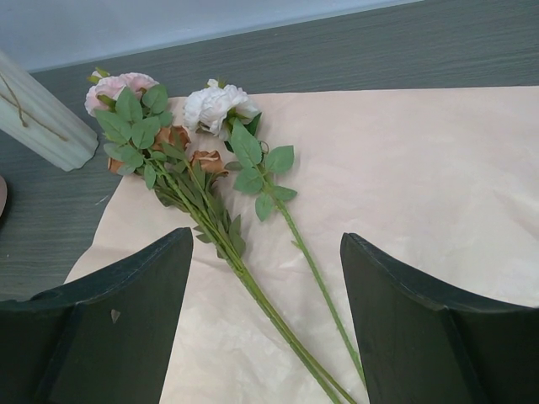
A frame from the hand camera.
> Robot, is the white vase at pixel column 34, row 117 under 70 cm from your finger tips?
Yes.
